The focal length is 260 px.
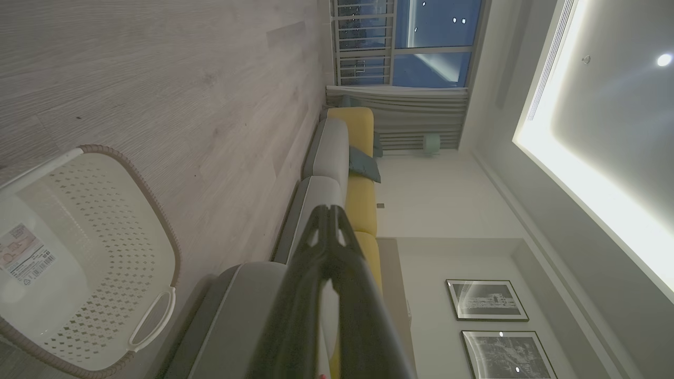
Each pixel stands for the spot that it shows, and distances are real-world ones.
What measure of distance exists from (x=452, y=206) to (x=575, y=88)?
1.915m

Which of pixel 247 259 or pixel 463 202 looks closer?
pixel 247 259

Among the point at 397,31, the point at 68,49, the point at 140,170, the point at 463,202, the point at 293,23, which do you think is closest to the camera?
the point at 68,49

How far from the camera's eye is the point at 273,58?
154.7cm

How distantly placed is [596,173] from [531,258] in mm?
1105

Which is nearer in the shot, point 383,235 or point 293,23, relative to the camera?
point 293,23

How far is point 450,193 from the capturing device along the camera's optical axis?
11.225ft

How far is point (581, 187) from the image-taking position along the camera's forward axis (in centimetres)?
257.2

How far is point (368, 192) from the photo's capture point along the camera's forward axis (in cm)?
287.9

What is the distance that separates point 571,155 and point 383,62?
107.97 inches

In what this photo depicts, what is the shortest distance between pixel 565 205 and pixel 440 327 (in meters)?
1.898

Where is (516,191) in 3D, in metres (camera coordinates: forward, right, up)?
(3.372, 2.427, -0.131)

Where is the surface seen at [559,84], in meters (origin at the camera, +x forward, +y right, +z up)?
(2.997, 2.731, 1.186)

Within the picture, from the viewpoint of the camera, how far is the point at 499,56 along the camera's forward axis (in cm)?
357.9

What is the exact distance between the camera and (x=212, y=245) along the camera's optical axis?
0.886 m

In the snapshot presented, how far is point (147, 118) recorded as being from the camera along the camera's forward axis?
0.609 metres

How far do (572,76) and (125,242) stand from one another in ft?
13.661

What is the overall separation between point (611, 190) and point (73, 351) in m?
3.694

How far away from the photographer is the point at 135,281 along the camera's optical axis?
0.473 meters

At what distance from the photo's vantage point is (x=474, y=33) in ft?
12.088

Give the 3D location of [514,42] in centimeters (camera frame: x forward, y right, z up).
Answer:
(344.6, 249.6, 193.0)

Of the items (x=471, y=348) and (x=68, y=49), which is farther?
(x=471, y=348)

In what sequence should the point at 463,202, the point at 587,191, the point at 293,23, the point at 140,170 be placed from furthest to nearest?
the point at 463,202 → the point at 587,191 → the point at 293,23 → the point at 140,170
